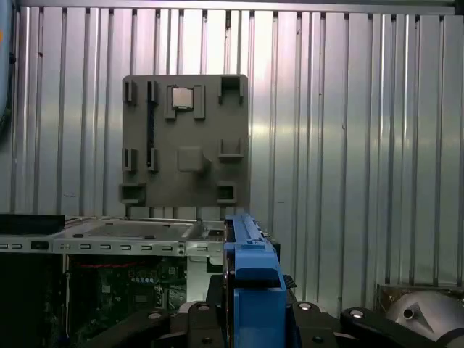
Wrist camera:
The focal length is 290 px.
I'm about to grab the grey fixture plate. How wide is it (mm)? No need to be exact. 207 mm
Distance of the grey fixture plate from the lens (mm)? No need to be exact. 473 mm
